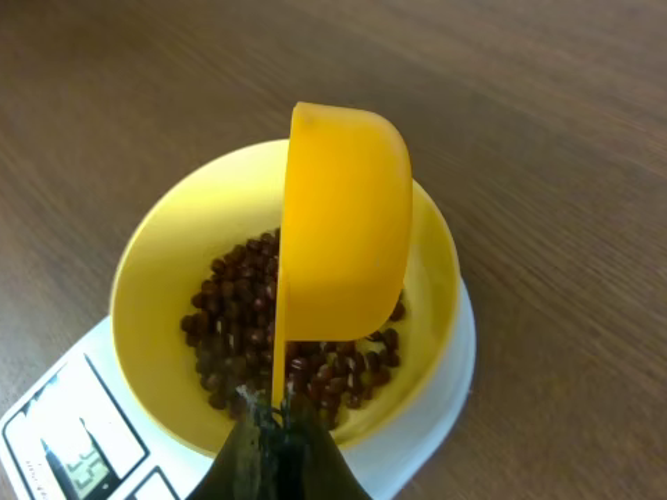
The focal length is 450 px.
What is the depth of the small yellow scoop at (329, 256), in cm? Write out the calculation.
Physical span ≈ 2.8 cm
Endpoints: (279, 253), (407, 263)
Span in the image = √((407 − 279)² + (263 − 253)²) = 128 px
Depth = focal length × physical span / span in the image = 450 × 2.8 / 128 = 9.8 cm
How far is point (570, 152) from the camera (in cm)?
25.4
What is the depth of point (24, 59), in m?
0.421
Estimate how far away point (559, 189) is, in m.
0.244
